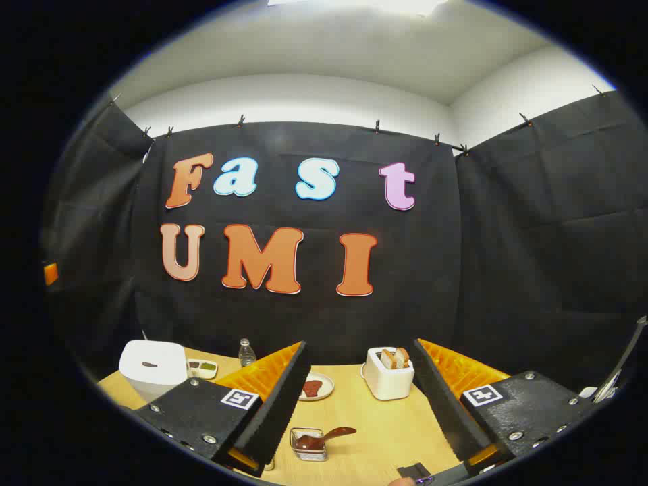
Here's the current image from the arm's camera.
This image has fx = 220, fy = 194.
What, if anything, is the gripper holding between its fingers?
Nothing
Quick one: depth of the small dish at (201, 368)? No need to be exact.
61cm
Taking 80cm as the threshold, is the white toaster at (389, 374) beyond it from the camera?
No
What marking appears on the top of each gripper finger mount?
Each mount bears a square black-and-white fiducial marker.
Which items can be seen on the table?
Toaster with bread, plate, bottle, small container, spoon, white bin-like object
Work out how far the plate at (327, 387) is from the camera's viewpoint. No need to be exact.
59cm
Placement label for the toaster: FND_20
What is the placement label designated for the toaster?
The placement label designated for the toaster is FND_20.
